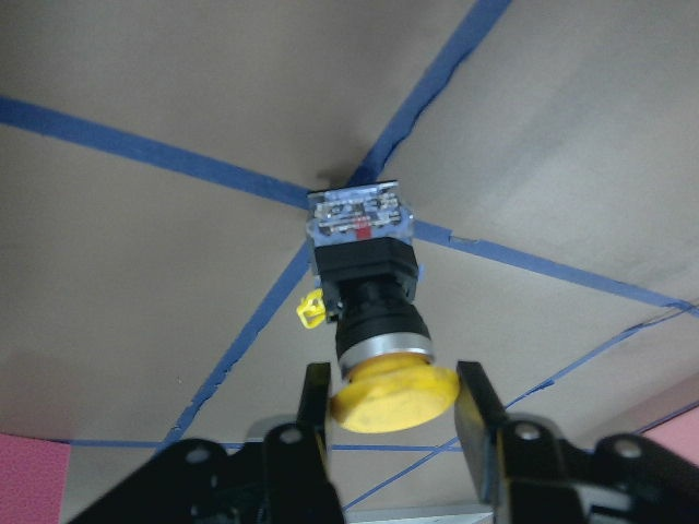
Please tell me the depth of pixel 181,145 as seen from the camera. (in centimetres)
about 15.1 cm
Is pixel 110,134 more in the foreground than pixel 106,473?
yep
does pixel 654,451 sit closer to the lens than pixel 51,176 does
yep
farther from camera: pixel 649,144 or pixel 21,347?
pixel 21,347
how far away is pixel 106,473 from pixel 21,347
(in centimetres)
about 16.1 cm
